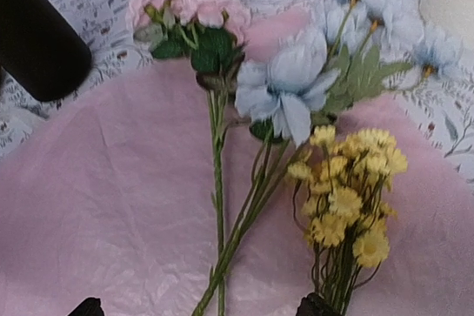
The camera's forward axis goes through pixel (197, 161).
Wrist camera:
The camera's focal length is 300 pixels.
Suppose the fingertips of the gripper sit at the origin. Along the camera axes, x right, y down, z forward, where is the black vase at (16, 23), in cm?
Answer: [-18.5, -19.2, 14.7]
